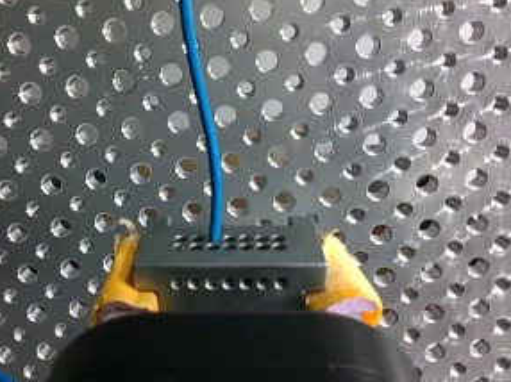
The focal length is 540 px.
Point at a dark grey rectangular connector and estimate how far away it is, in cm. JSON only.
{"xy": [252, 272], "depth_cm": 11.5}
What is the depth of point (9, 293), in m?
0.253
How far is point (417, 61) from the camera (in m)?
0.216
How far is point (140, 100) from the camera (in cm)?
22.5
